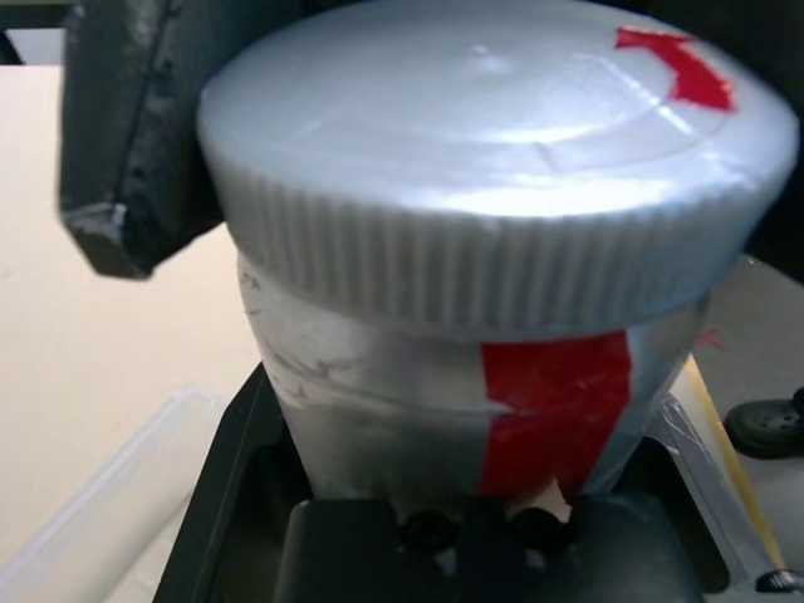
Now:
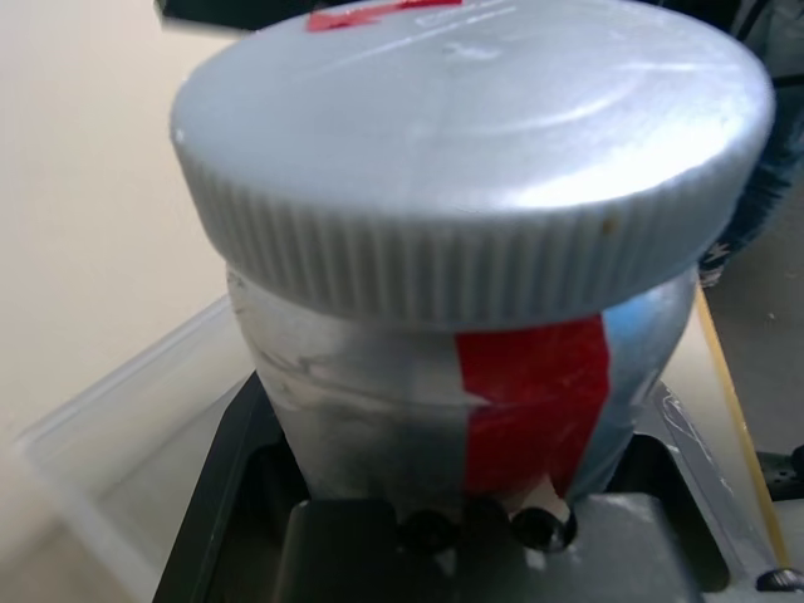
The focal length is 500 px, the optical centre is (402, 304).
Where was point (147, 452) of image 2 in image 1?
[134, 543]
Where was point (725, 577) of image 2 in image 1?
on the gripper
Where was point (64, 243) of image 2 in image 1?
[23, 334]
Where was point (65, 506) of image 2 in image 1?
out of view
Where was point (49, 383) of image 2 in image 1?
[24, 488]
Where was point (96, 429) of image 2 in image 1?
[78, 528]
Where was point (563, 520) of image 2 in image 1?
on the gripper
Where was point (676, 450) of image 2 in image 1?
on the gripper
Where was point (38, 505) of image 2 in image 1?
out of view
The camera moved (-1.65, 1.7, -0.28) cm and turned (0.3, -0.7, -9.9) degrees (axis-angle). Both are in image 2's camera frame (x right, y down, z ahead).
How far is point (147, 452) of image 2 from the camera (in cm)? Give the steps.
In image 1: (134, 543)
Lens distortion: small
With the camera's turn undone = (134, 543) rotated by (-0.3, 0.7, 9.9) degrees = (104, 496)
Shift in y = 496 - 452 = 44 px
Pixels from centre = 496 - 304 = 192 px
Depth = (focal length * move down - pixels from centre * move ahead) / shift = (500 * 1.7 - 192 * (-0.28)) / 44 = (850 - (-53.76)) / 44 = 903.76 / 44 = 20.5 cm
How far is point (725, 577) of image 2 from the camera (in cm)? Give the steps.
In image 1: it moves with the camera, so can't triangulate
Estimated depth: about 6.5 cm
